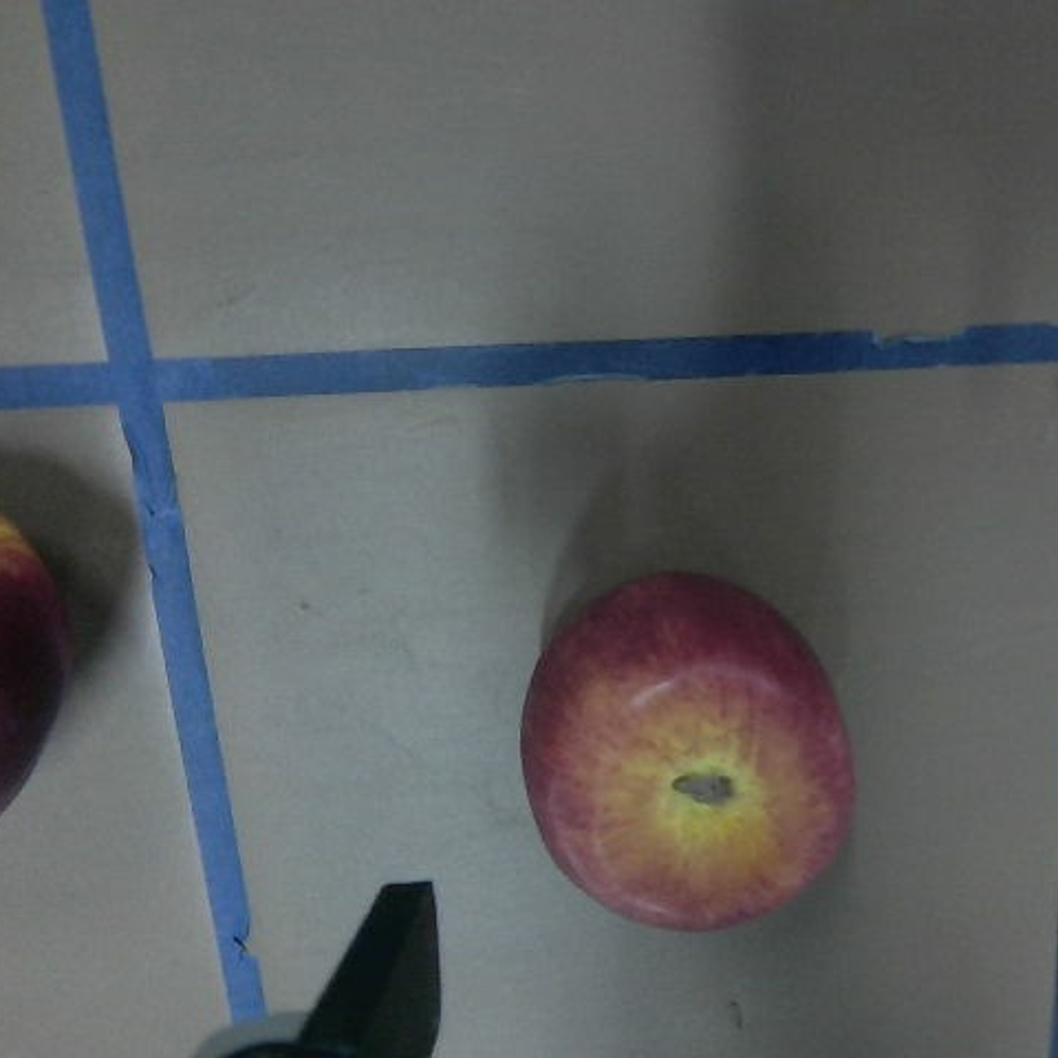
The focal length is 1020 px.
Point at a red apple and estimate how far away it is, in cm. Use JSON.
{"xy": [688, 748], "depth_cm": 21.1}
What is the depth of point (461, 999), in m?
0.291
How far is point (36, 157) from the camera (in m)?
0.221
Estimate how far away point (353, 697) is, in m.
0.262
